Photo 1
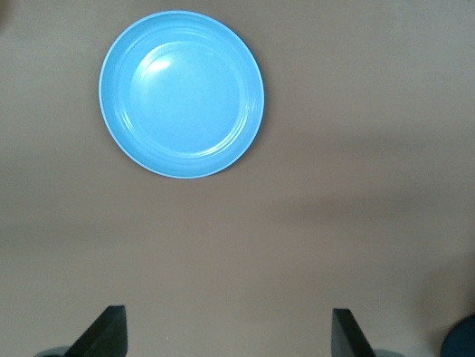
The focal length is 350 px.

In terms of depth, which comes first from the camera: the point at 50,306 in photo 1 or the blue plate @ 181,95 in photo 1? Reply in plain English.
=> Should be the blue plate @ 181,95 in photo 1.
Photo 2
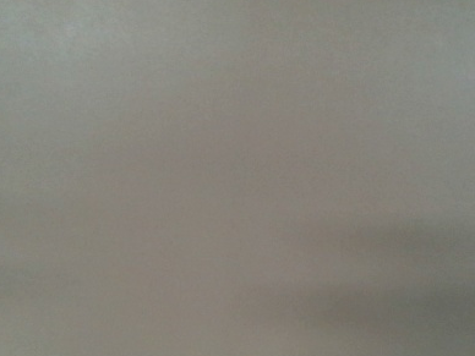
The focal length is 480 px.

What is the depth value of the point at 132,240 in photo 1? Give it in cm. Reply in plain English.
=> Its depth is about 51.0 cm.
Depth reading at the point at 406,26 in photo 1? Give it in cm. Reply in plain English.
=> The point at 406,26 in photo 1 sits about 43.5 cm away.
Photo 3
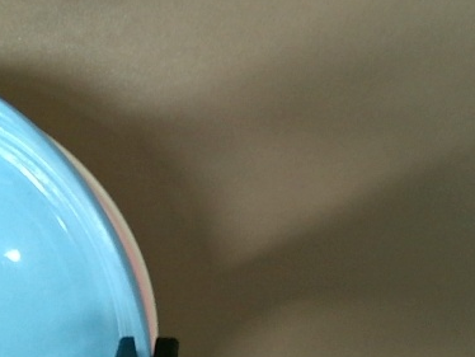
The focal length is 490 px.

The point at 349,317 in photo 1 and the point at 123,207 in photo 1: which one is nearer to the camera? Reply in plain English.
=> The point at 349,317 in photo 1 is closer.
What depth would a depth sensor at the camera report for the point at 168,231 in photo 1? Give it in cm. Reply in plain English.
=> 50.6 cm.
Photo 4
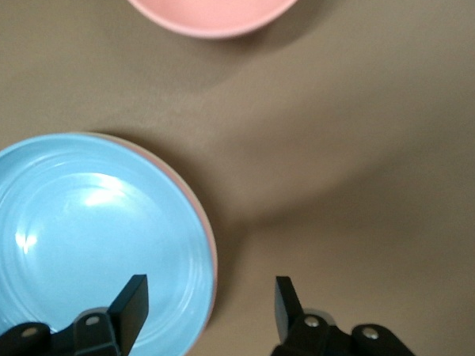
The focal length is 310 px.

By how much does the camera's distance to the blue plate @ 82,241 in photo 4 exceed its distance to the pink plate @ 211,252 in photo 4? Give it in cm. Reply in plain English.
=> Roughly 3.6 cm farther from the camera.
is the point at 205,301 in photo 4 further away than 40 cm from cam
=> no
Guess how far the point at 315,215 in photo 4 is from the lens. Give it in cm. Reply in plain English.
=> Close to 24.4 cm.
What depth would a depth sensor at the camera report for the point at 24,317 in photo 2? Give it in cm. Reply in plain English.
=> The depth is 56.2 cm.
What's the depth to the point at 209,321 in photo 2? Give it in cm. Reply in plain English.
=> I'd say 55.8 cm.
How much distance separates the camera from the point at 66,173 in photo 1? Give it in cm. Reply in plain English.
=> Somewhere near 48.4 cm.
